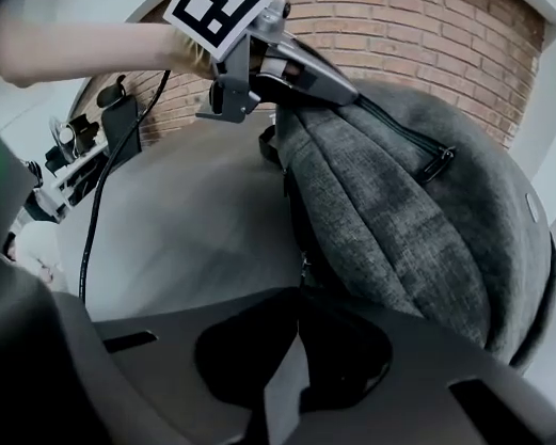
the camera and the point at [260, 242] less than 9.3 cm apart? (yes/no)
no
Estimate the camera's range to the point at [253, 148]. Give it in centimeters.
~35.8 cm
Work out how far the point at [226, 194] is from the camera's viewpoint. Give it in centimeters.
~25.9 cm
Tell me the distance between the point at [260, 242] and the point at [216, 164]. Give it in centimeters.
~23.1 cm
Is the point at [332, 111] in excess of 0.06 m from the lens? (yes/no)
yes
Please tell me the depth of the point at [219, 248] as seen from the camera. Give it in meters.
~0.194 m
